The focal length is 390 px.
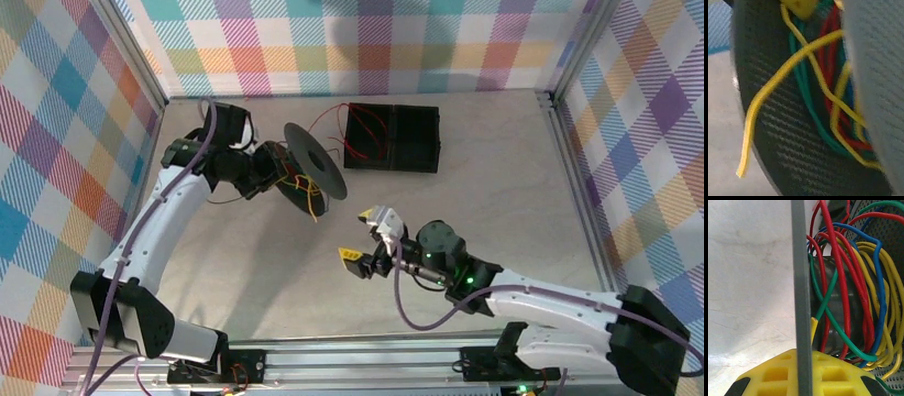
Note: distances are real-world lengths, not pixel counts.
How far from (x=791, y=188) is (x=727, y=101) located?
1.244 ft

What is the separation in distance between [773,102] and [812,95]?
0.093 ft

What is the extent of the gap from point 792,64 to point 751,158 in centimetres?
26.2

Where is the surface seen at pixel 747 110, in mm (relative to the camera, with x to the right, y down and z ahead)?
(-29, 6, 192)

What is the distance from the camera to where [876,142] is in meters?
0.16

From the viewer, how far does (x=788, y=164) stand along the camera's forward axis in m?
0.20

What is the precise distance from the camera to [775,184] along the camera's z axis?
0.20 meters

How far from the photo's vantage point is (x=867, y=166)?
0.25 meters

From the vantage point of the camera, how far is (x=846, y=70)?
226 millimetres

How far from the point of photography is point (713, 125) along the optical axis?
51.0 centimetres

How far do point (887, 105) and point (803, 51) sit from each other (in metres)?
0.06

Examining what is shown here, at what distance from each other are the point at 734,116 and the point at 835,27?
325 millimetres

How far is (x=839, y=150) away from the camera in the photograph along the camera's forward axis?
9.26 inches

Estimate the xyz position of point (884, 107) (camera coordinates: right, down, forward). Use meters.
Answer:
(0.031, 0.004, 0.169)

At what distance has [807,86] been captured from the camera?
0.736 ft

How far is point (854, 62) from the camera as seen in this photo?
0.16m

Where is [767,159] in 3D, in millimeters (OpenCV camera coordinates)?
(-19, 31, 194)
